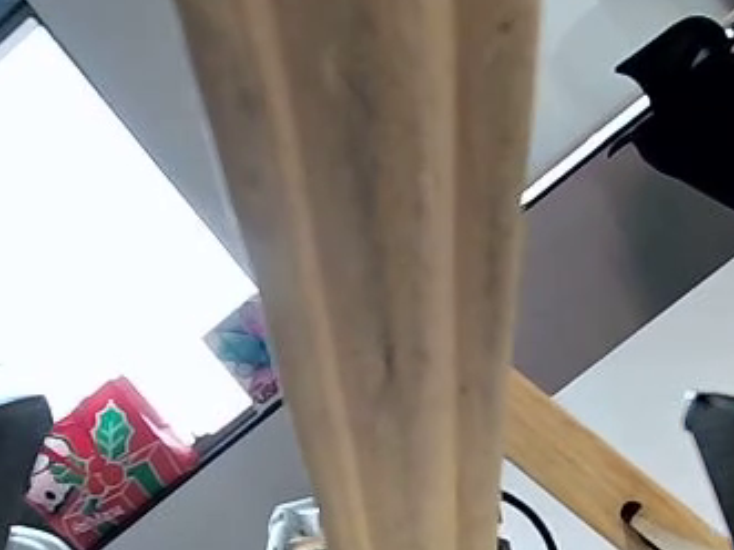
The spot at x=424, y=353 is how far from the spot at x=386, y=258 in centimeters? Tell me briefly. Answer: Approximately 1.0 centimeters.
Compute the depth of the spot at x=353, y=140 in camera coordinates. I need it in centimeters. Tell me briefly. Answer: That's 6.0 centimeters.
How far would I have to move to get from the spot at x=353, y=140 to the spot at x=9, y=506 in a straight line in centimeters? Tell me briefly. Answer: Somewhere around 6.0 centimeters.
Could you estimate how far the spot at x=475, y=216 is from the camera in centimeters? Tell me briefly. Answer: That's 6.3 centimeters.
camera to the spot at x=386, y=258 distance pls
I need it in centimeters. Tell me briefly. Answer: 6.3 centimeters or so.
